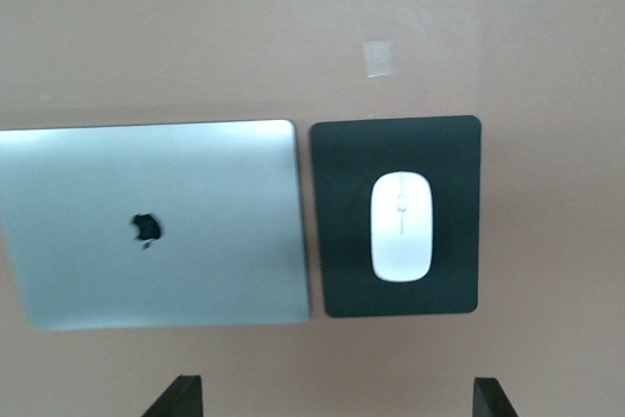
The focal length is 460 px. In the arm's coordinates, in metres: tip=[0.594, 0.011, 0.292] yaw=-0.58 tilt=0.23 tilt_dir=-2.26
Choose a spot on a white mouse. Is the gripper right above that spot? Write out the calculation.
White mouse: pixel (402, 196)
Spot straight below the gripper: (364, 181)
Gap right in the image ≈ 0.037 m
Gap up in the image ≈ -0.014 m
Image right, in the arm's axes = (cos(yaw), sin(yaw)) = (cos(-0.58), sin(-0.58)) = (0.836, -0.548)
Image up, in the arm's axes = (-sin(yaw), cos(yaw)) = (0.548, 0.836)
Move = gap right × image right + gap up × image up = 0.037 × (0.836, -0.548) + (-0.014) × (0.548, 0.836) = (0.023, -0.032) m
Target = tip + move = (0.594, 0.011) + (0.023, -0.032) = (0.617, -0.021) m
Length of the move = √(0.023² + (-0.032)²) = 0.039 m
Lined up (within 0.02 m)? 0.039 ≥ 0.02, so no
